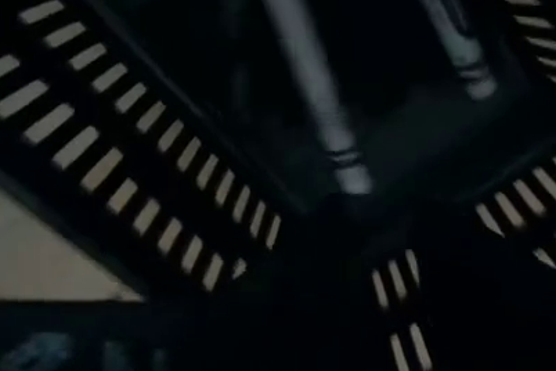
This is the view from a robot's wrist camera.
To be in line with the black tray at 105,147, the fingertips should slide 6 cm left.
